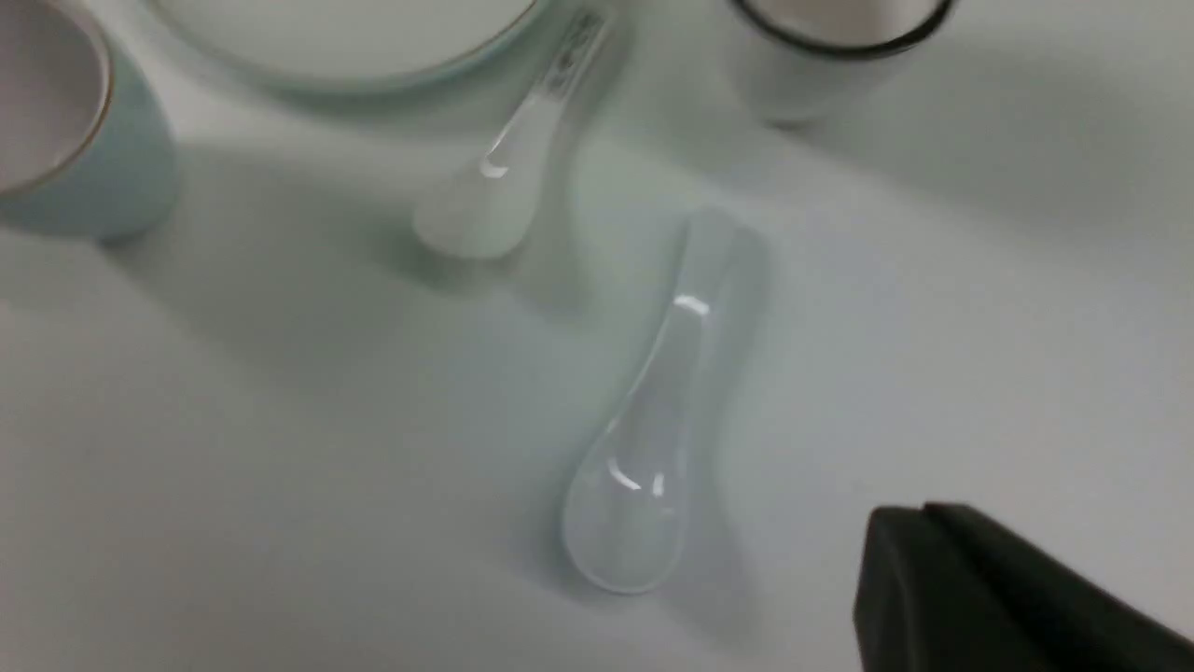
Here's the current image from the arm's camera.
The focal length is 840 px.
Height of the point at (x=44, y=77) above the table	61 mm
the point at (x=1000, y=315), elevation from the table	0 mm
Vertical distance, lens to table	305 mm
